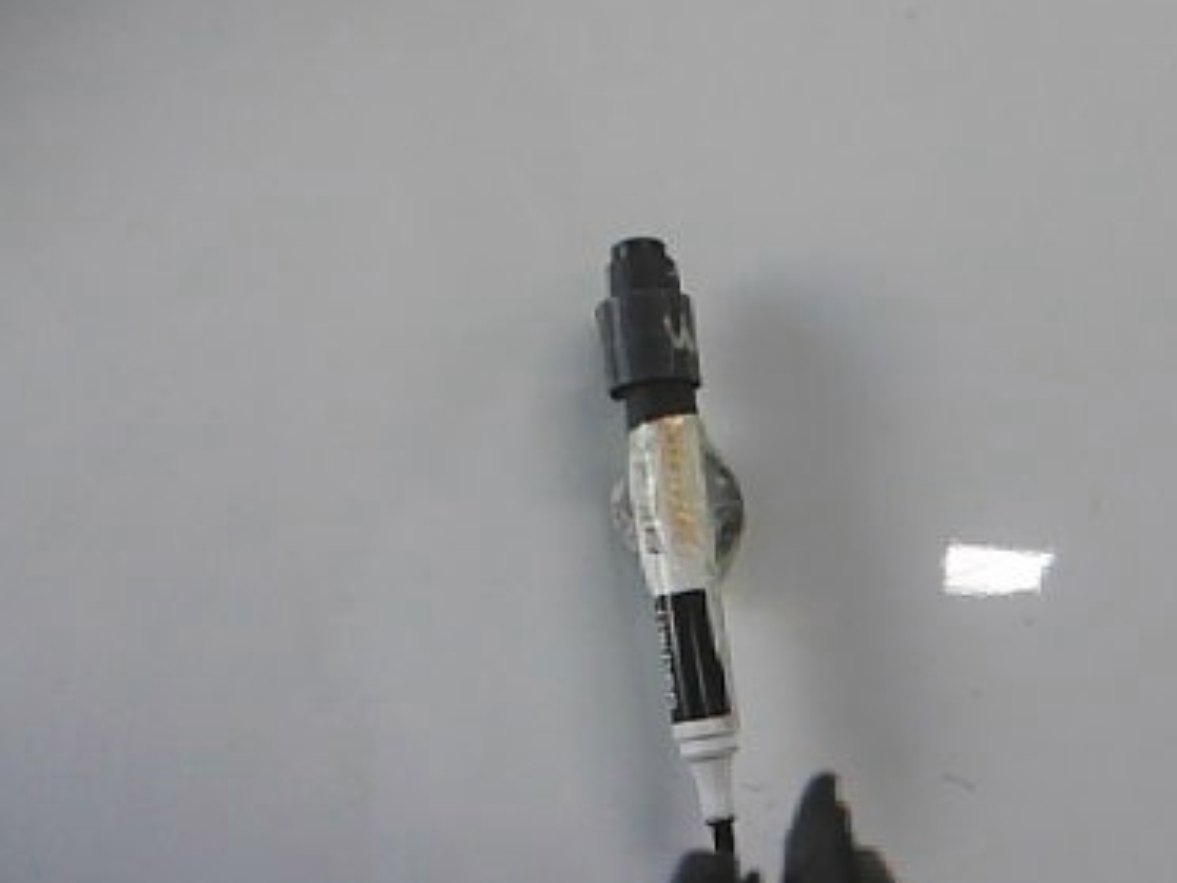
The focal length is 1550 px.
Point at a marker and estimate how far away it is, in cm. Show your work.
Position in the image: (675, 479)
Opposite edges: (625, 243), (734, 747)
Span in pixels = √((734 - 625)² + (747 - 243)²) = 516 px
True span ≈ 11.4 cm
Depth = focal length · true span / span in pixels = 1550 · 11.4 / 516 = 34.2 cm
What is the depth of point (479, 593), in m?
0.36
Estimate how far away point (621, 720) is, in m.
0.36
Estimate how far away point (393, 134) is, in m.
0.37
